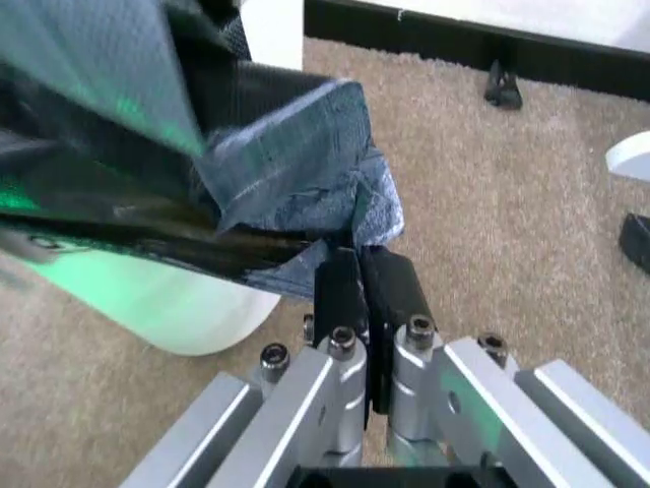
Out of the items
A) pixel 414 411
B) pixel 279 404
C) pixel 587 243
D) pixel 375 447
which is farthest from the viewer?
pixel 587 243

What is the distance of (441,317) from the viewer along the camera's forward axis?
357mm

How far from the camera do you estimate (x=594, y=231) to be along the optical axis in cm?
39.8

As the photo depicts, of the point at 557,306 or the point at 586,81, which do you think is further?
the point at 586,81

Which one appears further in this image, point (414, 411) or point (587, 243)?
point (587, 243)

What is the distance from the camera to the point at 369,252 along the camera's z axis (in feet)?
0.409

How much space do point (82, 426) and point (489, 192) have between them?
1.608 feet

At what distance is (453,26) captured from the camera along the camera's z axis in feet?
1.522

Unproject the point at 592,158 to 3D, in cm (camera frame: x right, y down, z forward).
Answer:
(36.7, -8.7, 43.8)

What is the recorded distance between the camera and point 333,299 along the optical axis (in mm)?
103

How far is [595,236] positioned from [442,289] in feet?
0.673

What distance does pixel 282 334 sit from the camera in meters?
0.345

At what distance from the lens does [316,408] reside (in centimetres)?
7.1

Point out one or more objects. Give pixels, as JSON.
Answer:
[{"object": "bag", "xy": [203, 173]}]

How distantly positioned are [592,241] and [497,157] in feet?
0.438

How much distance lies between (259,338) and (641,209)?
48.5cm

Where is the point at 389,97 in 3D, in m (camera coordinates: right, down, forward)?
(0.099, -0.159, 0.473)

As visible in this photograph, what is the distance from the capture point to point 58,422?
0.314 metres
